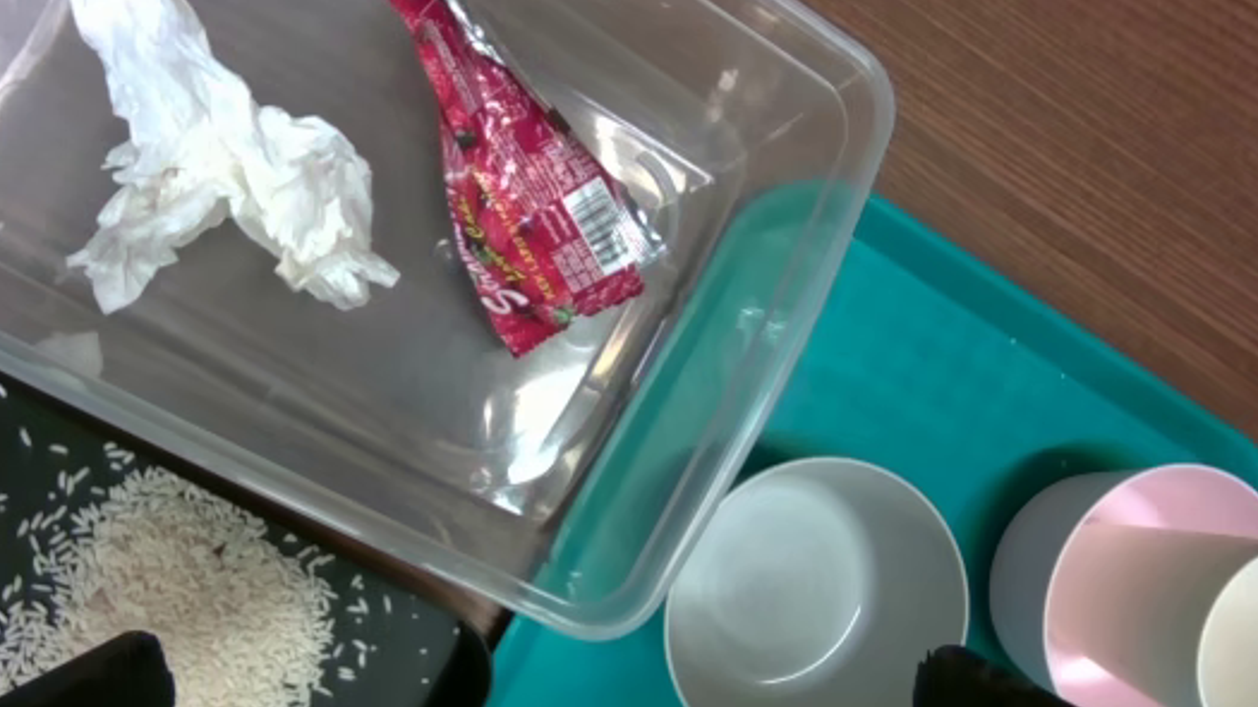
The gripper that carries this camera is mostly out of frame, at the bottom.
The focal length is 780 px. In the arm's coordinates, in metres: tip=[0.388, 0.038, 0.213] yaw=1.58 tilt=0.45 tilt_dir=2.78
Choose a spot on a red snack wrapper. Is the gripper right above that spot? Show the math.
Red snack wrapper: pixel (552, 236)
Spot straight below the gripper: (448, 465)
Gap right in the picture ≈ 0.036 m
Gap up in the picture ≈ 0.087 m
Picture right, in the arm's axes = (cos(yaw), sin(yaw)) = (cos(1.58), sin(1.58)) = (-0.009, 1.000)
Picture up, in the arm's axes = (-sin(yaw), cos(yaw)) = (-1.000, -0.009)
Move = gap right × picture right + gap up × picture up = 0.036 × (-0.009, 1.000) + 0.087 × (-1.000, -0.009) = (-0.087, 0.035) m
Goal = tip + move = (0.388, 0.038) + (-0.087, 0.035) = (0.301, 0.073) m
Length of the move = √((-0.087)² + 0.035²) = 0.094 m
Lined up (within 0.02 m)? 0.094 ≥ 0.02, so no
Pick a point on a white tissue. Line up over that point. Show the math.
White tissue: pixel (221, 156)
Spot straight below the gripper: (448, 465)
Gap right in the picture ≈ -0.073 m
Gap up in the picture ≈ 0.103 m
Picture right, in the arm's axes = (cos(yaw), sin(yaw)) = (cos(1.58), sin(1.58)) = (-0.009, 1.000)
Picture up, in the arm's axes = (-sin(yaw), cos(yaw)) = (-1.000, -0.009)
Move = gap right × picture right + gap up × picture up = -0.073 × (-0.009, 1.000) + 0.103 × (-1.000, -0.009) = (-0.102, -0.074) m
Goal = tip + move = (0.388, 0.038) + (-0.102, -0.074) = (0.286, -0.036) m
Length of the move = √((-0.102)² + (-0.074)²) = 0.126 m
Lined up to begin with (within 0.02 m)? 0.126 ≥ 0.02, so no
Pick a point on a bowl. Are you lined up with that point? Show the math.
Bowl: pixel (818, 600)
Spot straight below the gripper: (448, 465)
Gap right in the picture ≈ 0.156 m
Gap up in the picture ≈ -0.058 m
Picture right, in the arm's axes = (cos(yaw), sin(yaw)) = (cos(1.58), sin(1.58)) = (-0.009, 1.000)
Picture up, in the arm's axes = (-sin(yaw), cos(yaw)) = (-1.000, -0.009)
Move = gap right × picture right + gap up × picture up = 0.156 × (-0.009, 1.000) + (-0.058) × (-1.000, -0.009) = (0.057, 0.157) m
Goal = tip + move = (0.388, 0.038) + (0.057, 0.157) = (0.445, 0.195) m
Length of the move = √(0.057² + 0.157²) = 0.167 m
Lined up (within 0.02 m)? 0.167 ≥ 0.02, so no
